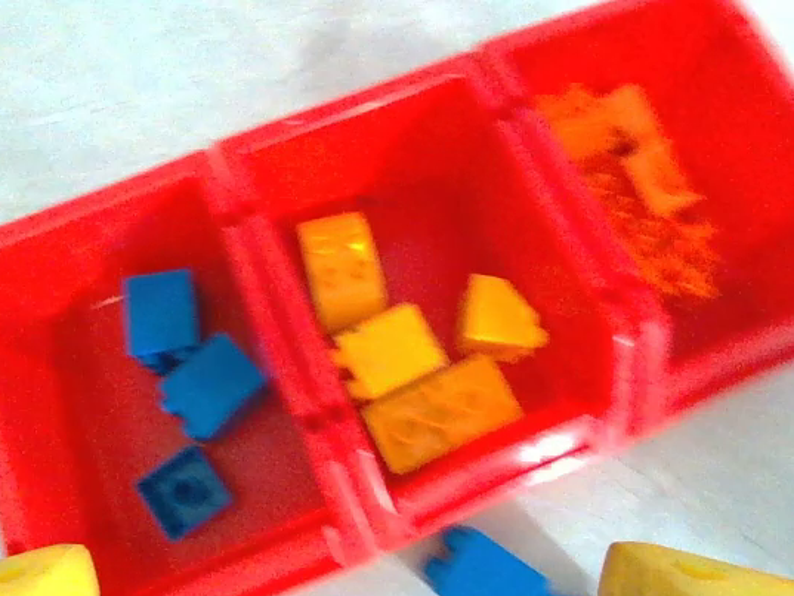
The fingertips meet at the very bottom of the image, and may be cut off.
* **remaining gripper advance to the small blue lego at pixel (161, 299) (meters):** 0.19
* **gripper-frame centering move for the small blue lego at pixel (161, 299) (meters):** left: 0.08, down: 0.02
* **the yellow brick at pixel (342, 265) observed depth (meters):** 0.28
